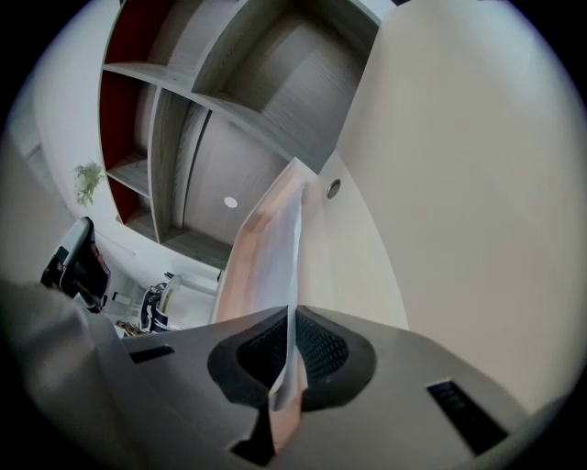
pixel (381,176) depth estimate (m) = 0.106
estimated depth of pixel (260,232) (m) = 0.319
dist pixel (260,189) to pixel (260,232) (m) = 0.179
